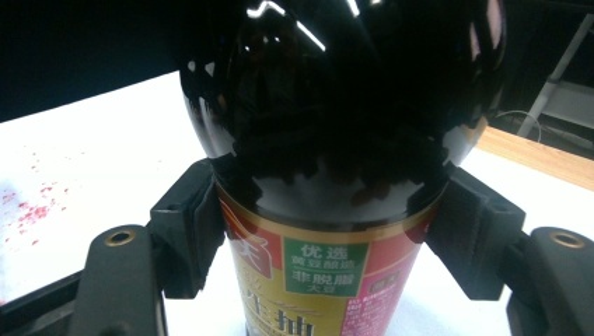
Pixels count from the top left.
Please report the distance between the lens and the spot at <397, 223>. Give it in metres. Answer: Around 0.066 m.
Please report the distance between the lens and the spot at <79, 177>. Give it in metres. Answer: Around 0.270 m.
Please report the distance between the lens and the spot at <516, 94>. Give it in metres. Answer: Around 1.408 m.
Please report the distance between the lens and the spot at <80, 252>. Give it in metres. Answer: Around 0.207 m.
